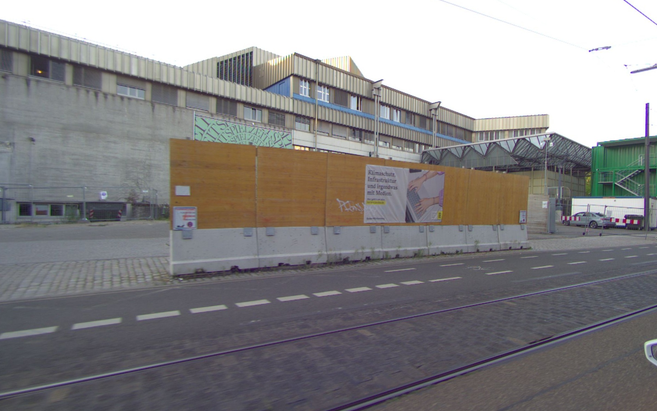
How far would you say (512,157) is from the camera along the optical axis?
37380 mm

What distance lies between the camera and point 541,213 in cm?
2245

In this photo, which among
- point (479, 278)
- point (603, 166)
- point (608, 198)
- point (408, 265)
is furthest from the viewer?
point (603, 166)

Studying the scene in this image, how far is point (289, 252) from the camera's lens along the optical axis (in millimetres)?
9035

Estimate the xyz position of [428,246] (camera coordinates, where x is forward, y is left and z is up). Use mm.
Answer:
(11599, -3400, -1355)

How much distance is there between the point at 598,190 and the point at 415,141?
71.1 ft

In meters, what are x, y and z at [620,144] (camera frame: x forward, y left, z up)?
(36.02, -31.08, 6.22)

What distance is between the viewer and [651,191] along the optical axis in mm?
32146

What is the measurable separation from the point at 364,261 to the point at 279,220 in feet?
9.27

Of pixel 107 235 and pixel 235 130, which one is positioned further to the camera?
pixel 235 130

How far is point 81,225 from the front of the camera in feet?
53.4

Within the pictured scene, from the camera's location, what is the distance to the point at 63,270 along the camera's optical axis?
296 inches

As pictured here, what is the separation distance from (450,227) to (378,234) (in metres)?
3.32

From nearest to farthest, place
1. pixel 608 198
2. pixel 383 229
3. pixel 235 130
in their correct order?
pixel 383 229 < pixel 235 130 < pixel 608 198

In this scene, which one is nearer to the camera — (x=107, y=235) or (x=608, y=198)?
(x=107, y=235)

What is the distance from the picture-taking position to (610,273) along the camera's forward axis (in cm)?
820

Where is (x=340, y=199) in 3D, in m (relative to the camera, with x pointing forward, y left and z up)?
(9.93, -0.33, 0.16)

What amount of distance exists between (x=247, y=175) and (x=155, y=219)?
15145 mm

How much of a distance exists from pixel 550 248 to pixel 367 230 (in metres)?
8.83

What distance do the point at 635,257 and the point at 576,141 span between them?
109ft

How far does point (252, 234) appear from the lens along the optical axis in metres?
8.64

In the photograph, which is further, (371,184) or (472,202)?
(472,202)

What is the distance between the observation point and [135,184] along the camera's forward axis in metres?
25.3
